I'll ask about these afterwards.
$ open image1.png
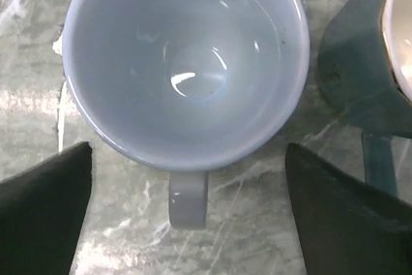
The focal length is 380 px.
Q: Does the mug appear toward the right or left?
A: right
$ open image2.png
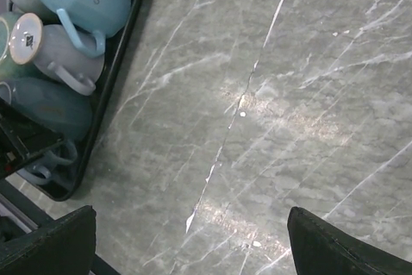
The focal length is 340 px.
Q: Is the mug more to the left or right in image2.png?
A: left
